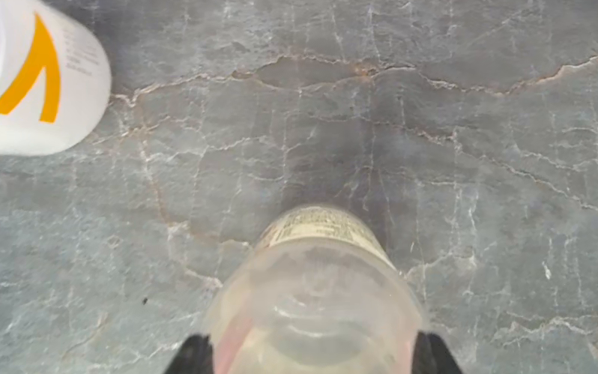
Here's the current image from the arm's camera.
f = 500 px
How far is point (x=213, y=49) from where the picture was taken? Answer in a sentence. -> Looking through the camera, point (x=213, y=49) is about 26.3 cm away.
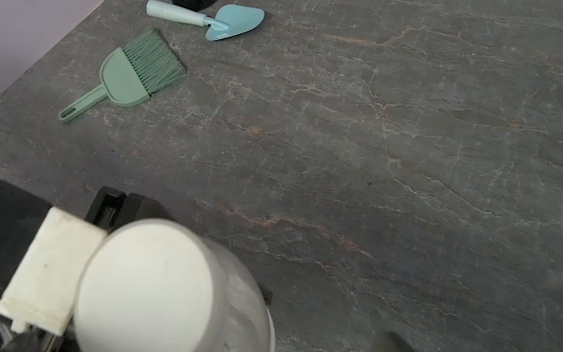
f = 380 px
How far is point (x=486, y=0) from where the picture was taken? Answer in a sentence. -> Looking through the camera, point (x=486, y=0) is about 53.8 cm away.
